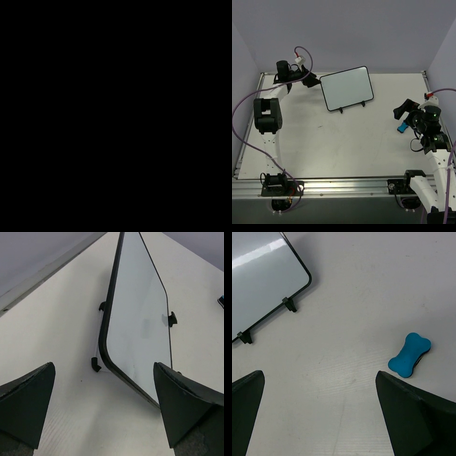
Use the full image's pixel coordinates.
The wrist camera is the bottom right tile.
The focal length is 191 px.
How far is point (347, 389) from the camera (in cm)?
35.3
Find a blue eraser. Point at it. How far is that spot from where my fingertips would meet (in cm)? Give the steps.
Where the fingertips would meet: pixel (316, 371), depth ≈ 14.9 cm
Blue eraser: pixel (409, 355), depth ≈ 29.6 cm
Ahead = object depth − fingertip depth = 29.6 − 14.9 = 14.7 cm
Right of the fingertips ≈ 14.3 cm
Down from the fingertips ≈ -0.6 cm
Distance = √(ahead² + right² + down²) = √(14.7² + 14.3² + (-0.6)²) = 20.5 cm
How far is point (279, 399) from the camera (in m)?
0.41
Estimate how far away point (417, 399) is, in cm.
8.5
